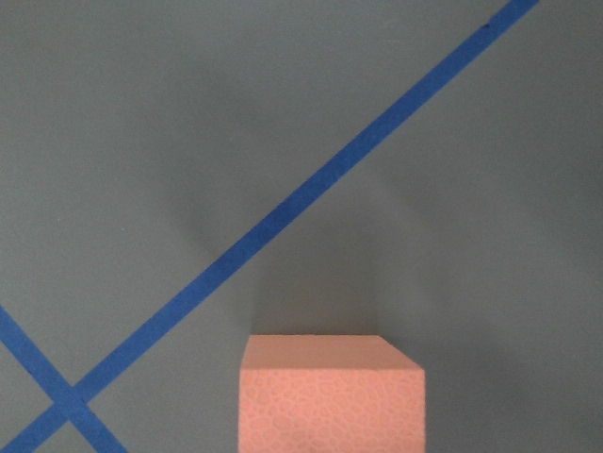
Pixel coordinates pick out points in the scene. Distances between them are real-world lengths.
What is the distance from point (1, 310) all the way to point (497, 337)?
0.749ft

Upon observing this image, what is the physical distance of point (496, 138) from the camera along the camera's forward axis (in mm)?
214

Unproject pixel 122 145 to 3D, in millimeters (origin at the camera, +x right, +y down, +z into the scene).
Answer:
(-83, -38, 202)

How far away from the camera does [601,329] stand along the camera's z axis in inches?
8.32

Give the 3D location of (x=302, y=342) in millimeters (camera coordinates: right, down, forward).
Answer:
(1, 48, 185)

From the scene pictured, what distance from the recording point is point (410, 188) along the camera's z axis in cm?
21.0

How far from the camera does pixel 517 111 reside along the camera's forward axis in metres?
0.216

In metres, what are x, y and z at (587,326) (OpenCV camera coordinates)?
(0.138, 0.047, 0.211)

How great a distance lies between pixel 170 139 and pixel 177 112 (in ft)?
0.043

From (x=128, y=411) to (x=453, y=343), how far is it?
152mm

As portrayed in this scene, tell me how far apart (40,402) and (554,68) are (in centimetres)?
29.1

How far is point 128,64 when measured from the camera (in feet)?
0.673

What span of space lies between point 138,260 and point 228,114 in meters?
0.079

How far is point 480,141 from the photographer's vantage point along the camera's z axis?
21.4 centimetres

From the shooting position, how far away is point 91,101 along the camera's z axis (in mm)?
203

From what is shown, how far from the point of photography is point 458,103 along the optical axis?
0.214 m

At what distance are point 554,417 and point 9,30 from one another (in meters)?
0.315

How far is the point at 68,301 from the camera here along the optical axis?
7.74 inches
